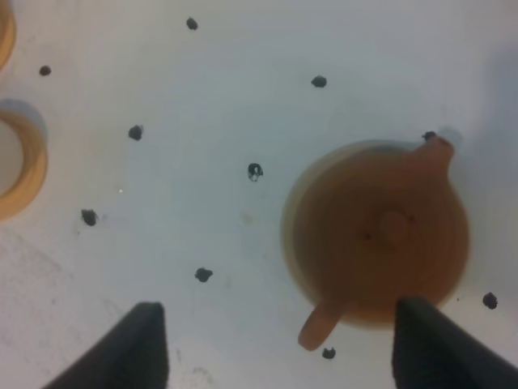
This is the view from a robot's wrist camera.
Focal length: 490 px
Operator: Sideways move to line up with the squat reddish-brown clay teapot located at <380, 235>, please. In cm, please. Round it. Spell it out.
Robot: right five centimetres
